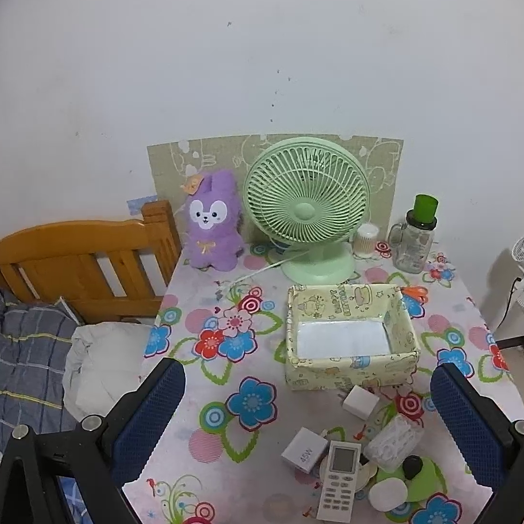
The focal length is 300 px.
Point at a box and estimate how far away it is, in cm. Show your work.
Position in the image: (338, 322)
Endpoints: (352, 284), (352, 388)
Size in the image = 388 − 284 = 104 px
True size ≈ 17.8 cm
Depth = focal length × true size ÷ size in the image = 300 × 17.8 ÷ 104 = 51.3 cm
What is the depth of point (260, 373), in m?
0.485
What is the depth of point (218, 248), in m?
0.643
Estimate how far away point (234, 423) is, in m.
0.413
